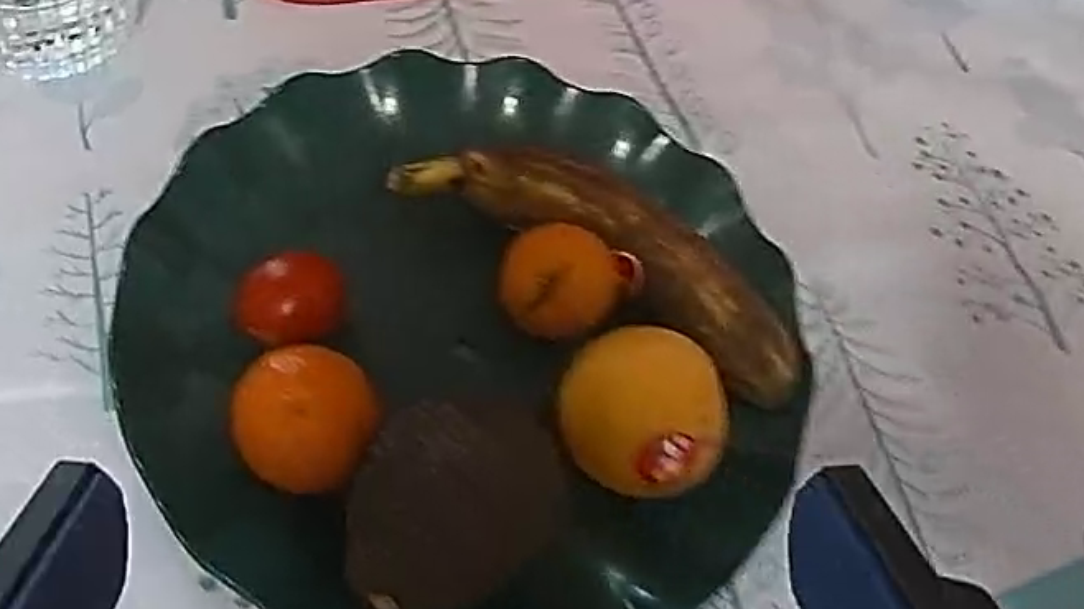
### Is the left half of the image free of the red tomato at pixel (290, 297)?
no

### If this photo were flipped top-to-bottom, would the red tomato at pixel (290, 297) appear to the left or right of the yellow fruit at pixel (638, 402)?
left

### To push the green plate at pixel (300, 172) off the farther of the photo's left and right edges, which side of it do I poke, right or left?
left

